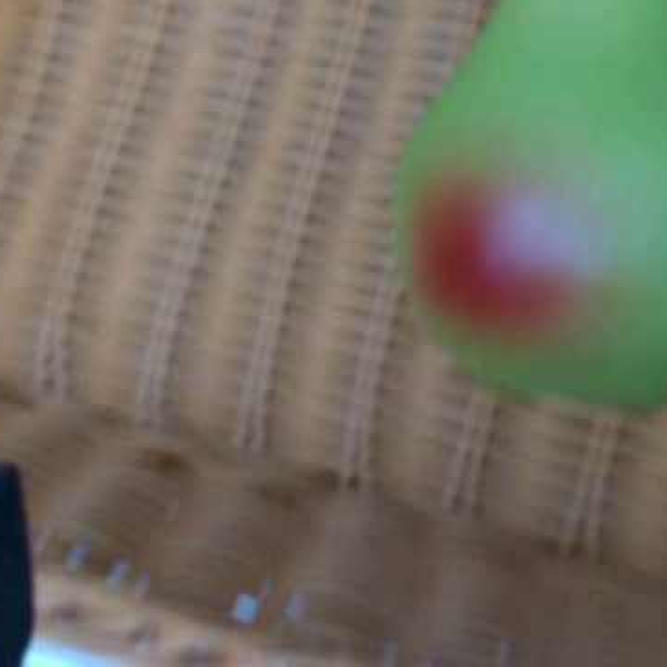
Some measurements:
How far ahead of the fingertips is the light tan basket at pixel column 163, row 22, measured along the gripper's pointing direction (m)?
0.159
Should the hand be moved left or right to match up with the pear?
right
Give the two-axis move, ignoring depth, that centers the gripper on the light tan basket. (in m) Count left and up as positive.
[+0.062, +0.022]
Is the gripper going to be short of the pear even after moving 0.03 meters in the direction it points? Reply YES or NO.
YES
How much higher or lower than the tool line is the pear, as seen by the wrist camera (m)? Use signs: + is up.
+0.014
